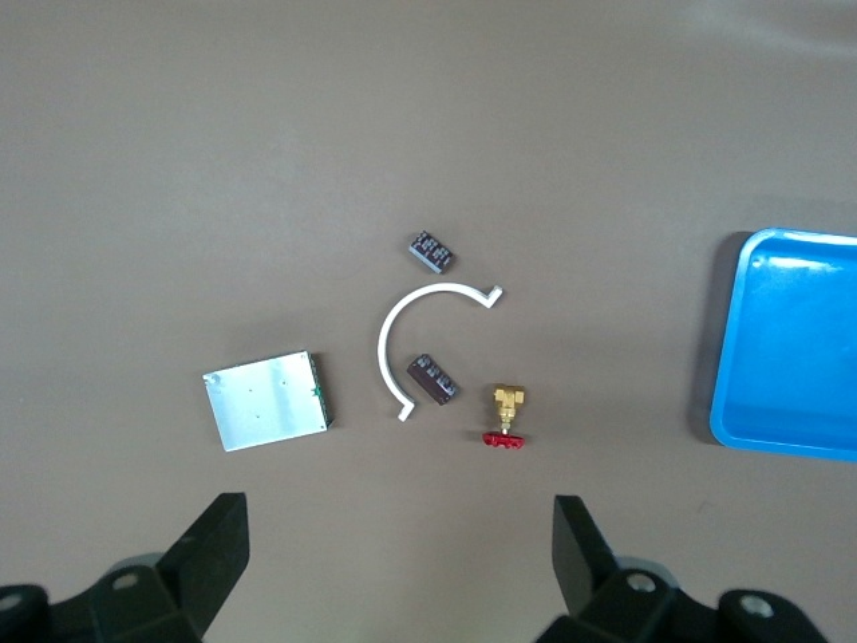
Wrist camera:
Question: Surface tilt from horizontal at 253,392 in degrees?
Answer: 1°

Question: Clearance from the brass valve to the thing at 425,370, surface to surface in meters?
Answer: 0.045 m

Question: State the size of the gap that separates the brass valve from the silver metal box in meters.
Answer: 0.197 m

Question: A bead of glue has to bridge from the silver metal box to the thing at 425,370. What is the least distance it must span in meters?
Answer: 0.104 m

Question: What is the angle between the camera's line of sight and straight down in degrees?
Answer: 6°

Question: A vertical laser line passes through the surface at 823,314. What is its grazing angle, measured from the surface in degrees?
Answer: 90°

